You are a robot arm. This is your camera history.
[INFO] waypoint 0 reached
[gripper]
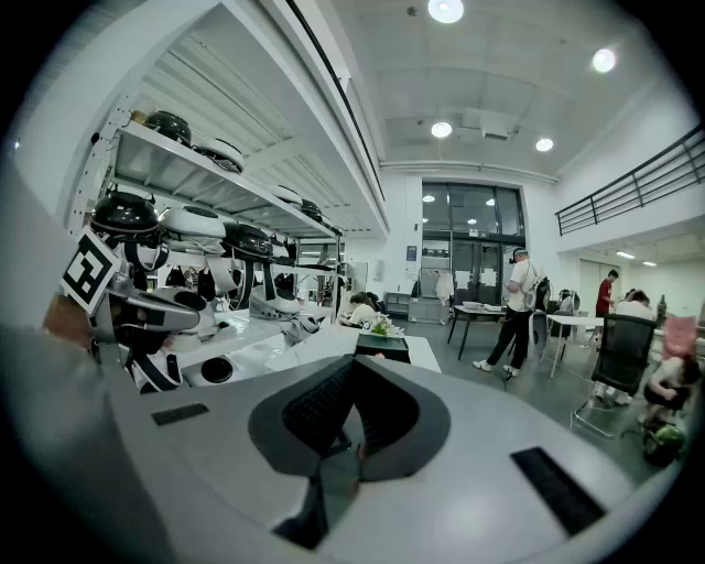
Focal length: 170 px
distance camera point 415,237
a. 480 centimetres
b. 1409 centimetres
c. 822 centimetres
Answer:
a
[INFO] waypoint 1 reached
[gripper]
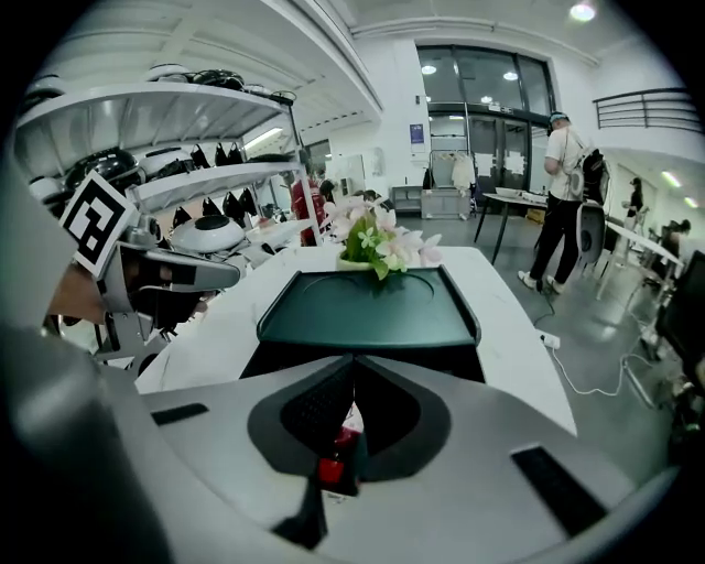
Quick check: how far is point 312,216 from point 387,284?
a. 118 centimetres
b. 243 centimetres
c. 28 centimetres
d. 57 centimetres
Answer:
a
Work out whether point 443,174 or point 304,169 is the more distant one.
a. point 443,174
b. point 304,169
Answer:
a
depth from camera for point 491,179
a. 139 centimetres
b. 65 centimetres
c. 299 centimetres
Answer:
c
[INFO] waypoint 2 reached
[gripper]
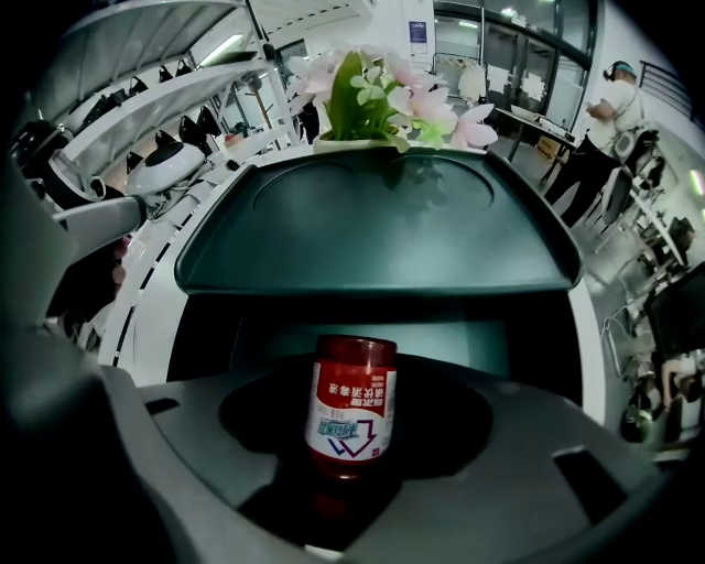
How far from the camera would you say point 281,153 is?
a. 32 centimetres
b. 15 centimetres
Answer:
a
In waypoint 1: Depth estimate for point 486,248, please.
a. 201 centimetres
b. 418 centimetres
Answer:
a
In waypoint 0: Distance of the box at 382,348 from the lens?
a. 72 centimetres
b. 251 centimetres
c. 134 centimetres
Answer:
a
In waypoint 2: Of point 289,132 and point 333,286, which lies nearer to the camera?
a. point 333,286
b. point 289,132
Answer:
a
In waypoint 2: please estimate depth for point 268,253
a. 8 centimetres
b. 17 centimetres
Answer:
a
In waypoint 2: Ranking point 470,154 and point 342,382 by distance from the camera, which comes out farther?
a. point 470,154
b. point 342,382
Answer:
a
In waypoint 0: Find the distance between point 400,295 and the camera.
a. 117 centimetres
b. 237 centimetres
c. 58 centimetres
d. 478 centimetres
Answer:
d
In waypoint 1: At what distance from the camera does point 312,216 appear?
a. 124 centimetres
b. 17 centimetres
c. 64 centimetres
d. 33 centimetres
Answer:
a
